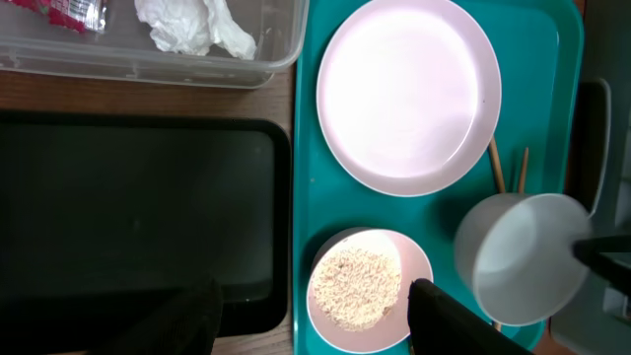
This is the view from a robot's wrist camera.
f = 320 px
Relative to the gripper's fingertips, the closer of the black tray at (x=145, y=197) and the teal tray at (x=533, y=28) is the black tray.
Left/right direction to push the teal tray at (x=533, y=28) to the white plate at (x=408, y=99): left.
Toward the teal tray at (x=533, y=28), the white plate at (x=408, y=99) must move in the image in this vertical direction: up.
